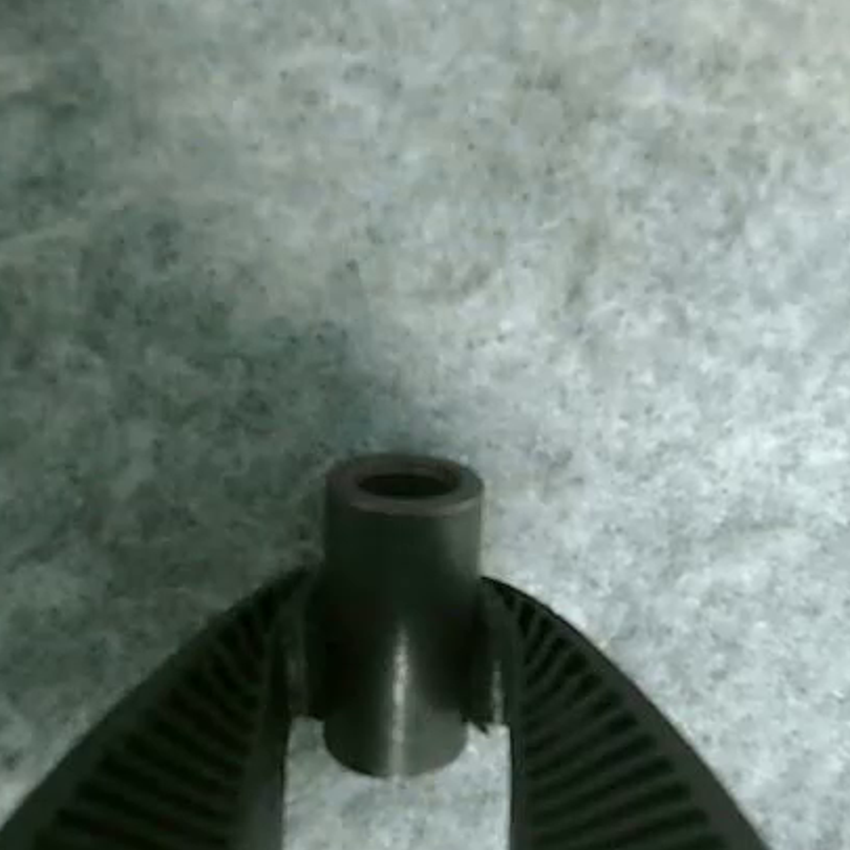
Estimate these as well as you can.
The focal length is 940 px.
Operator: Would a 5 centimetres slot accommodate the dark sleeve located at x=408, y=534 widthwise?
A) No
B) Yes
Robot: B
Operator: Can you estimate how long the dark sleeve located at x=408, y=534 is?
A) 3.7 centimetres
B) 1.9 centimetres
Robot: A
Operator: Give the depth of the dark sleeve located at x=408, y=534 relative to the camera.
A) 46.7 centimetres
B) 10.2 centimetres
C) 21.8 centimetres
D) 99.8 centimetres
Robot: B
